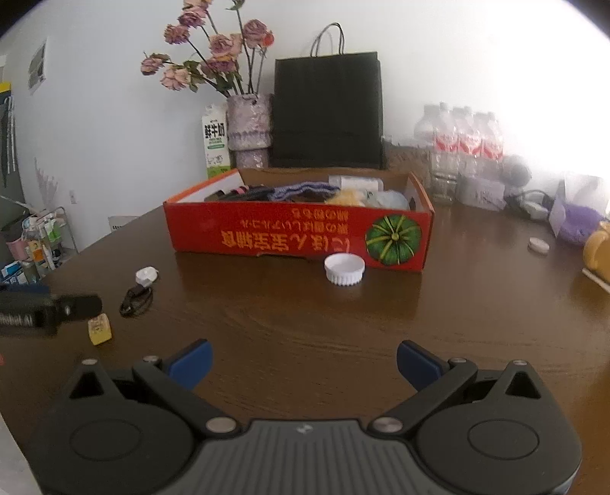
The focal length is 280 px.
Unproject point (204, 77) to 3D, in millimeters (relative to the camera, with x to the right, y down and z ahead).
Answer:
(-277, -539, 598)

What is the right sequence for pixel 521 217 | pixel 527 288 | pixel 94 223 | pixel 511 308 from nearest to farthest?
pixel 511 308, pixel 527 288, pixel 521 217, pixel 94 223

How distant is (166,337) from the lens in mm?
219

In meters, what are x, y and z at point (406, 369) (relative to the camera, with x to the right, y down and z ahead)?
(0.045, 0.042, 0.117)

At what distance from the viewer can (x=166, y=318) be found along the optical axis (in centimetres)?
24.3

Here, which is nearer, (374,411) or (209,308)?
(374,411)

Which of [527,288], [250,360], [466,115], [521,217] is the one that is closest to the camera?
[250,360]

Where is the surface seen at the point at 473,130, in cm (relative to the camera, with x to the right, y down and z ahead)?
(39.9, -34.7, 52.6)

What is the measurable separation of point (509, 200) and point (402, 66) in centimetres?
41.8

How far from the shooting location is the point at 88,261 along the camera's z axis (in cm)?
36.3

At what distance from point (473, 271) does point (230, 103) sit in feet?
2.144

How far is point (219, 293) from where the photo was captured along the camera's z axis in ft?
0.908

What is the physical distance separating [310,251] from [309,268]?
0.063ft

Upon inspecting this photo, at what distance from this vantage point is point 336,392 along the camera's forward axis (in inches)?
6.86

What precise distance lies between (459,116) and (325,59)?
34.2 cm

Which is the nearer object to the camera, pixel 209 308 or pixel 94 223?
pixel 209 308

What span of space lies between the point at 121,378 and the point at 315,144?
0.634 metres

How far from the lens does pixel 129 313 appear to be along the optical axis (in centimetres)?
24.6

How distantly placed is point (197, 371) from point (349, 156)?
590 millimetres

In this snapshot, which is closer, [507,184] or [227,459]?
[227,459]

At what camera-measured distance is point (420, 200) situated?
32.1 cm

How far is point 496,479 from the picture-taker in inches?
1.28

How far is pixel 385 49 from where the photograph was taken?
1.697ft
